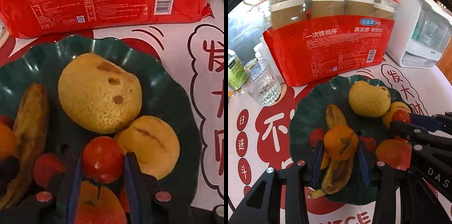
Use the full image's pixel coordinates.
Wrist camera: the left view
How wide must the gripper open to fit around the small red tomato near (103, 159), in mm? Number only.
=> 24
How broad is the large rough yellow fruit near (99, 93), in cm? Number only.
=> 7.0
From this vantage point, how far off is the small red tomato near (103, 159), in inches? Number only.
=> 4.3
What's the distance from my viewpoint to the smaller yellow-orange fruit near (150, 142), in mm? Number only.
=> 134
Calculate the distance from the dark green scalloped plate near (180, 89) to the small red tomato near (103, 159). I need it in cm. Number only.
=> 10.9
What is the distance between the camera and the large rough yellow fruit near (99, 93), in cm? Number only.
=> 14.1
